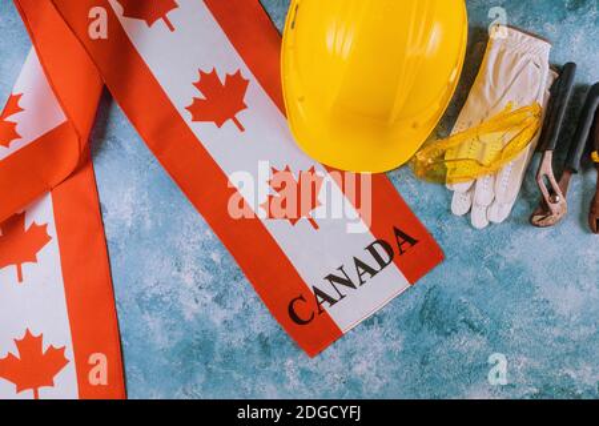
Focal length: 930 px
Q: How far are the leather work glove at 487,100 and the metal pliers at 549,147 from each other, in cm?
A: Around 9.0cm.
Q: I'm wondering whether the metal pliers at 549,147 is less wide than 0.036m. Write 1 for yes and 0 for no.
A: 0
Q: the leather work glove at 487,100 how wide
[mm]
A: I'd say 93mm.
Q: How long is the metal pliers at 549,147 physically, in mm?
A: Estimated 192mm.
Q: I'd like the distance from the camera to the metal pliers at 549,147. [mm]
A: Roughly 1082mm from the viewpoint.
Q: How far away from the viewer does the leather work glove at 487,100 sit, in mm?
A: 1099mm from the camera.
